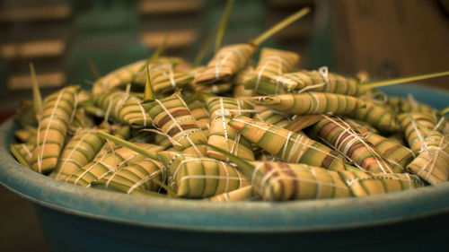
How wide must the gripper open to fit around the pointed leaf tip at (36, 92)? No need to be exact.

approximately 1 centimetre

I'd like the real length of the striped dumpling at (287, 143), please. No need to be exact.

approximately 11 centimetres

The pointed leaf tip at (36, 92) — real length? No need to be exact.

approximately 7 centimetres

